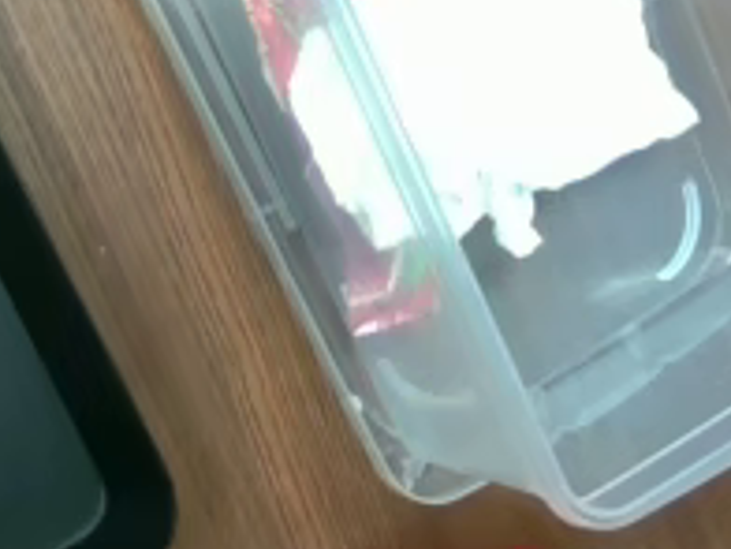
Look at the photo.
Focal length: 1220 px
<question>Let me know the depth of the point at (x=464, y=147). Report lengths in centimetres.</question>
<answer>41.5</answer>
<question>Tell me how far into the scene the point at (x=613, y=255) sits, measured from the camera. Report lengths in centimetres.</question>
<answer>46.2</answer>
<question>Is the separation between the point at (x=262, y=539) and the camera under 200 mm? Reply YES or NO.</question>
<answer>NO.</answer>
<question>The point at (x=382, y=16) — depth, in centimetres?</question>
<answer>40.0</answer>
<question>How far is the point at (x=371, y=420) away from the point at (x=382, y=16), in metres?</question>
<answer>0.132</answer>
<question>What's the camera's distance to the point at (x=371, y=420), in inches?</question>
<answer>16.4</answer>
